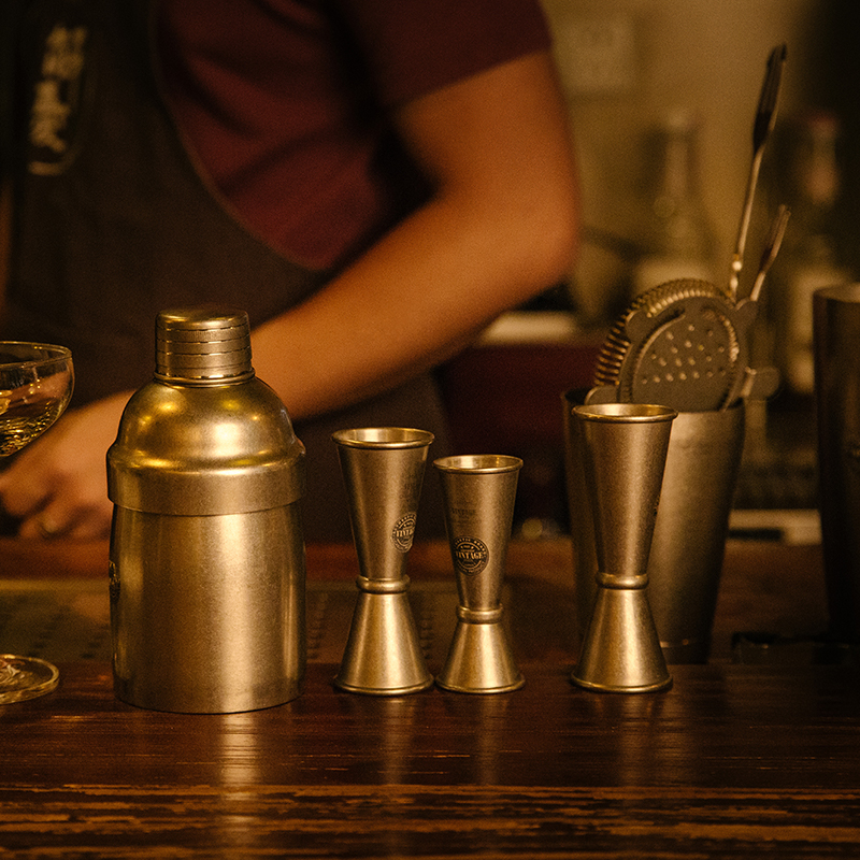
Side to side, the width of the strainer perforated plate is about 73 mm.
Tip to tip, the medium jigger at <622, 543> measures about 119 mm.
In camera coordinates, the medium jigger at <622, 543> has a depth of 778 mm.
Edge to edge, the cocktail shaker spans 76 mm.
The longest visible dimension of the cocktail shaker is 160 mm.
